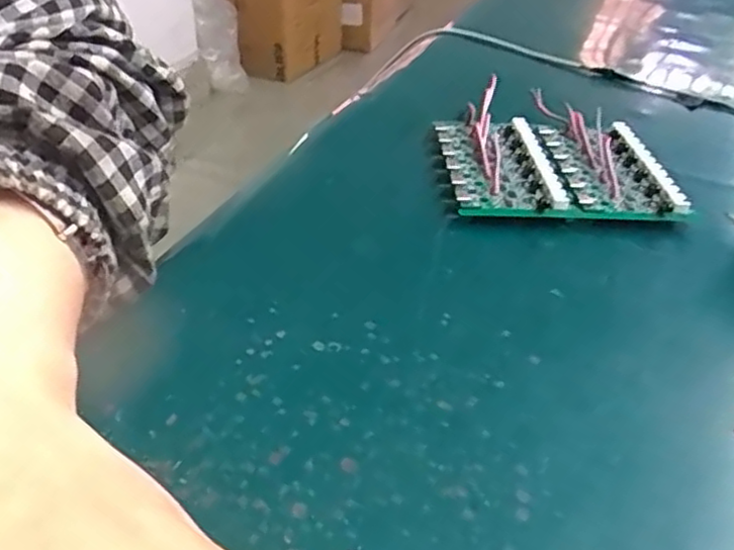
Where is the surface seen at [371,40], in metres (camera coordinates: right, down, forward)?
(0.017, -0.849, 2.469)

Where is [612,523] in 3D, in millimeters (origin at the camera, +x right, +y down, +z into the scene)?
(76, 77, 211)

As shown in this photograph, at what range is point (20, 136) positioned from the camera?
0.766ft

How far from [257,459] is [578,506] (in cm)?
10.4

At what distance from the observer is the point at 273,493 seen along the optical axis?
0.213 metres

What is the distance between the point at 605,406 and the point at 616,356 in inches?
1.06

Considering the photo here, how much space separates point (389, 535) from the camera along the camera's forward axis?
204 millimetres

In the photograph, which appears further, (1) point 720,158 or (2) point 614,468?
(1) point 720,158

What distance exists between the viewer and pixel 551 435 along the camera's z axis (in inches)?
9.32

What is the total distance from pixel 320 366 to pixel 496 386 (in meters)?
0.066

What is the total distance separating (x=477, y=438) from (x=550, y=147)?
0.691 feet

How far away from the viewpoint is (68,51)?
263 mm

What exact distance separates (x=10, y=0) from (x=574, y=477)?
0.267 metres

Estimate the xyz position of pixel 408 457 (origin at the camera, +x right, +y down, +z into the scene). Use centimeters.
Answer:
(1.4, 6.1, 22.7)

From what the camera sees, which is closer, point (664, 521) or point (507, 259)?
point (664, 521)

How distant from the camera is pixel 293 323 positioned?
276 mm

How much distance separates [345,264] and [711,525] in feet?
0.582

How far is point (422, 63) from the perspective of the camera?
52.8cm

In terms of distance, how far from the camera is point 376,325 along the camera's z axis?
0.276 metres

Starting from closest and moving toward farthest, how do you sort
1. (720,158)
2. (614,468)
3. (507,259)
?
1. (614,468)
2. (507,259)
3. (720,158)

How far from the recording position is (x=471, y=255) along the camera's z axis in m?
0.326

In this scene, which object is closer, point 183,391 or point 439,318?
point 183,391

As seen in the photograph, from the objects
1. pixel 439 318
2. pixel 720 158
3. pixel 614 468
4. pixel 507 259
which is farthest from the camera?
pixel 720 158
